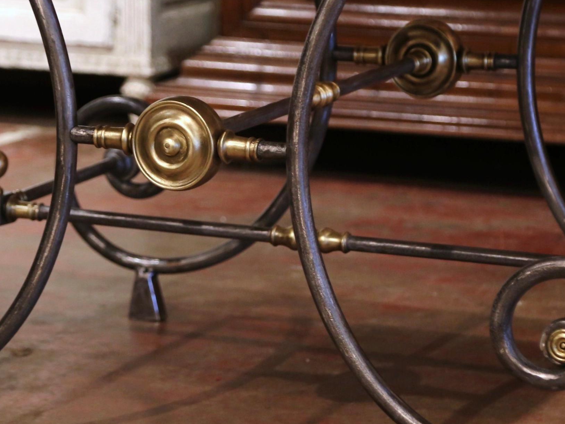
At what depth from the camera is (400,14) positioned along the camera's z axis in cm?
263

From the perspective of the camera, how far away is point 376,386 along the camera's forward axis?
1153mm

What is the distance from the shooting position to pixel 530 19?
1.56 metres

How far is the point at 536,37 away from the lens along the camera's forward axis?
213 cm

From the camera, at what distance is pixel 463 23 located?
259cm

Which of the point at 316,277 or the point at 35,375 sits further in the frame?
the point at 35,375

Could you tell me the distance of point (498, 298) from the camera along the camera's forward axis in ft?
3.57

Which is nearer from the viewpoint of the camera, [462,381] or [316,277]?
[316,277]

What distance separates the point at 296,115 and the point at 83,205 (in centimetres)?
120

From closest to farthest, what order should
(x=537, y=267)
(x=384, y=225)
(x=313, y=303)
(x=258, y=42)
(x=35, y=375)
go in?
(x=537, y=267) < (x=35, y=375) < (x=313, y=303) < (x=384, y=225) < (x=258, y=42)

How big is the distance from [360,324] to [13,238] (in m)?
0.65

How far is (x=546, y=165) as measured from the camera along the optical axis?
62.0 inches

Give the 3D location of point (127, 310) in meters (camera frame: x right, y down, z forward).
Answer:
(-0.20, 0.13, 1.76)

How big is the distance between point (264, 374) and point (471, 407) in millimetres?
240

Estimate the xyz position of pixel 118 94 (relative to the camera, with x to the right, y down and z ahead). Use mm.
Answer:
(-407, -292, 3346)

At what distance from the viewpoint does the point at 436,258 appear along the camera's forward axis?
4.16 feet

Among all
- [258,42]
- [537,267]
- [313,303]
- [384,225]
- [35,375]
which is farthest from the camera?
[258,42]

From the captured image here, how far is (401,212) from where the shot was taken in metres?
2.37

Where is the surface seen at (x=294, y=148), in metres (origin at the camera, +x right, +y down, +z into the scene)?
(0.01, -0.05, 1.14)

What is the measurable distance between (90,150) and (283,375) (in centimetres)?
141

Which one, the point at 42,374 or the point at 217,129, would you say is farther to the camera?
the point at 42,374

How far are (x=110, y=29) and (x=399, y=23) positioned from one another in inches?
25.3

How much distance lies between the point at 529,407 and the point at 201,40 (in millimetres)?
1782
